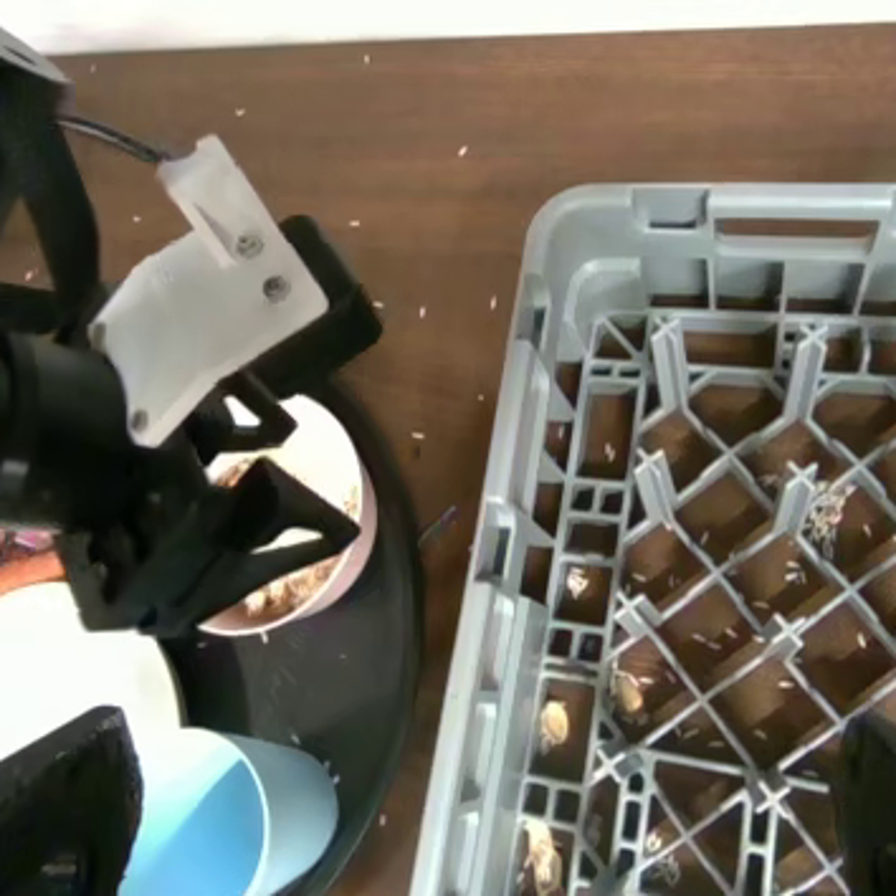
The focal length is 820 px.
How far must the arm move sideways so the gripper is aligned with the grey plastic lattice crate at (887, 507)?
Right: 6.8 inches

What is the depth gap between the gripper fingertips and the grey plastic lattice crate at (887, 507), along the approach direction only?
9.2 inches

